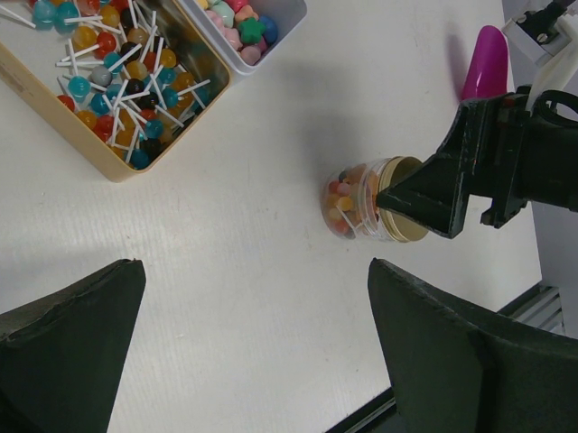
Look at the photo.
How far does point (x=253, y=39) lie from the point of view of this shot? About 34.2 cm.
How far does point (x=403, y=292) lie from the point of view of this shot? About 11.6 cm.
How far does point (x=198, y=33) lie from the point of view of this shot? About 28.3 cm.
